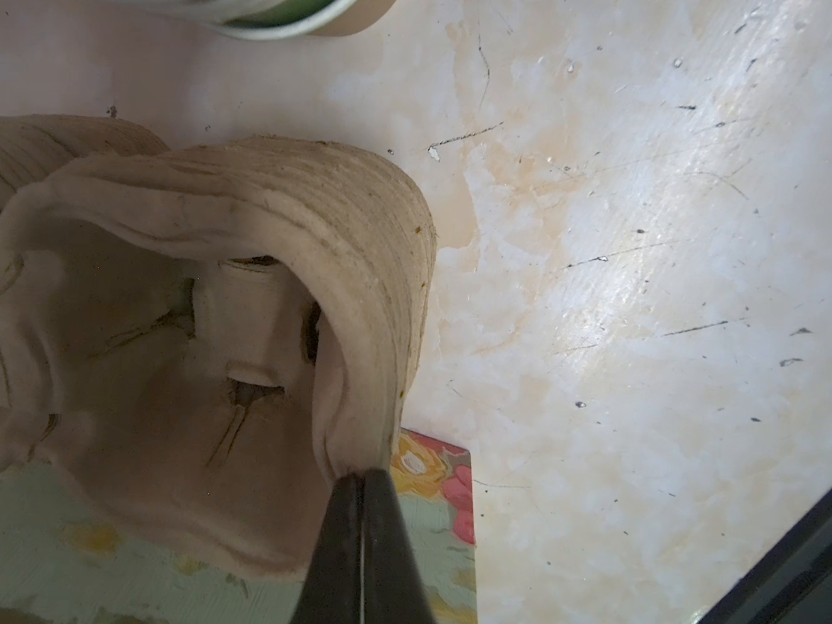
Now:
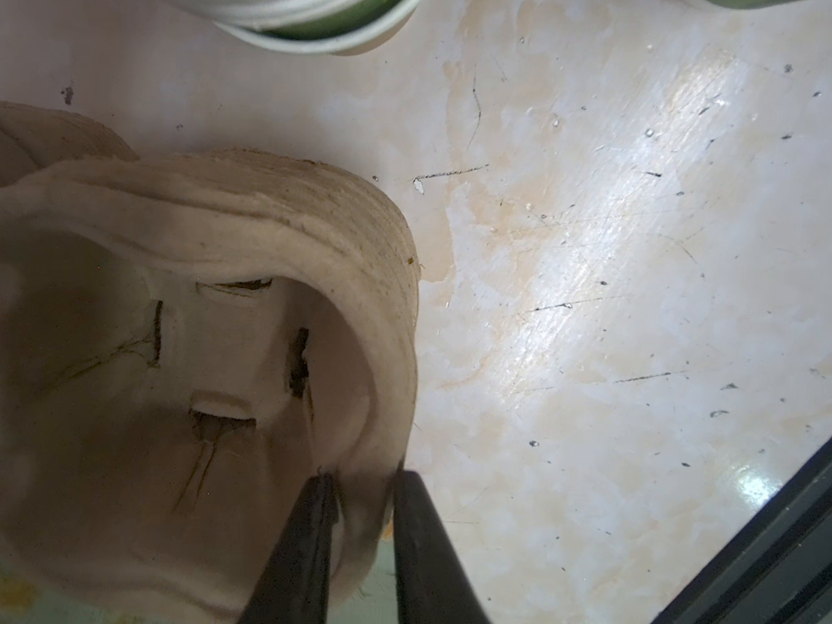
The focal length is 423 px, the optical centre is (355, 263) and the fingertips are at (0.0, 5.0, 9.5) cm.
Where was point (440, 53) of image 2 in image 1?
[441, 16]
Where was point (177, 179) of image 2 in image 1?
[163, 167]
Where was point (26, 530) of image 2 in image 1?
[90, 473]
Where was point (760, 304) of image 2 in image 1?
[831, 236]
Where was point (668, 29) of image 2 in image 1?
out of view
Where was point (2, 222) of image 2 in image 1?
[30, 214]
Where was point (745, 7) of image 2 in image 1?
out of view
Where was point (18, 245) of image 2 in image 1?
[50, 233]
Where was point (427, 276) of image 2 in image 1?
[448, 243]
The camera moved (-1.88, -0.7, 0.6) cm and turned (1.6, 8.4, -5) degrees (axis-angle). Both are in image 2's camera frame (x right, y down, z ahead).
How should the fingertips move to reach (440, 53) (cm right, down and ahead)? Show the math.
Match in image 1: (441, 16)
Lens distortion: small
With the camera's turn undone = (441, 16) rotated by (-1.6, -8.4, 5) degrees = (397, 42)
Parallax in x = 397 - 440 = -43 px
Pixels from centre = 397 - 355 = 42 px
Depth = (focal length * move right - pixels from centre * move ahead) / parallax = (423 * (-1.88) - 42 * 0.6) / (-43) = (-795.24 - 25.2) / (-43) = -820.44 / (-43) = 19.1 cm
Right of the camera ≈ 3.8 cm
Down from the camera ≈ -8.9 cm
Offset = (right, down, depth) - fingertips = (3.8, -8.9, 19.1) - (0.0, 5.0, 9.5) = (3.8, -13.9, 9.6) cm
Between the fingers? no
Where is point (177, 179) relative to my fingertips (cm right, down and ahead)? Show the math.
Match in image 1: (163, 167)
Lens distortion: small
With the camera's turn undone = (163, 167) rotated by (-1.6, -8.4, 5) degrees = (94, 152)
Parallax in x = 94 - 177 = -83 px
Pixels from centre = 94 - 355 = -261 px
Depth = (focal length * move right - pixels from centre * move ahead) / parallax = (423 * (-1.88) - (-261) * 0.6) / (-83) = (-795.24 - (-156.6)) / (-83) = -638.64 / (-83) = 7.7 cm
Right of the camera = (x - centre x) * depth / focal length = (177 - 355) * 7.7 / 423 = -3.2 cm
Down from the camera = (y - centre y) * depth / focal length = (179 - 263) * 7.7 / 423 = -1.5 cm
Offset = (right, down, depth) - fingertips = (-3.2, -1.5, 7.7) - (0.0, 5.0, 9.5) = (-3.2, -6.5, -1.8) cm
Between the fingers? no
